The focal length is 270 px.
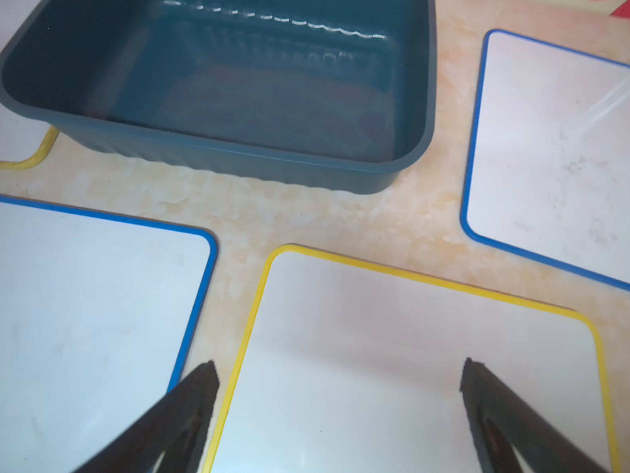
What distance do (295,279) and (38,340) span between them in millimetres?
206

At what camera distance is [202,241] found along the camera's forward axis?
0.254m

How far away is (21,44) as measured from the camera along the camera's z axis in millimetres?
235

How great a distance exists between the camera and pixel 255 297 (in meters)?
0.236

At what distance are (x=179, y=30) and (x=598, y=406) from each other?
0.554 m

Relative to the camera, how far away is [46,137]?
29.0 centimetres

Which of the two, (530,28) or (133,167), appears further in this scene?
(530,28)

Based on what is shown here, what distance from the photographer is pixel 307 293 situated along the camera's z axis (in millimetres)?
236

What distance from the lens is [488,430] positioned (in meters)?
0.077

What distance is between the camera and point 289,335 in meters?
0.225

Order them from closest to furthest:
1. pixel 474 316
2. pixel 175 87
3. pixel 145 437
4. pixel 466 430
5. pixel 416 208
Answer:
pixel 145 437
pixel 466 430
pixel 474 316
pixel 416 208
pixel 175 87

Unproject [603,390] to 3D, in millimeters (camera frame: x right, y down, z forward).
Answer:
(241, 119, 205)

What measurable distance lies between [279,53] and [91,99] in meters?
0.207

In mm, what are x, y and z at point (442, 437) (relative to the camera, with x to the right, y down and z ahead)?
(98, 144, 199)

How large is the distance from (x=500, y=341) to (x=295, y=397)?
179 millimetres

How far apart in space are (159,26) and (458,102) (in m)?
0.373

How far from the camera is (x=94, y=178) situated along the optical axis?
27.7cm

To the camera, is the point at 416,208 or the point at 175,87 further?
the point at 175,87

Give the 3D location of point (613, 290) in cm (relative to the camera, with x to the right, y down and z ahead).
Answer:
(28.4, 4.8, 23.2)

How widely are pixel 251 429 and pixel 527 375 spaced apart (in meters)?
0.227

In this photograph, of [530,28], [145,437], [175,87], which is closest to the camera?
[145,437]

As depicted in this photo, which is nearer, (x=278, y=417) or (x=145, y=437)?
(x=145, y=437)

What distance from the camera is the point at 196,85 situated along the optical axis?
12.05 inches
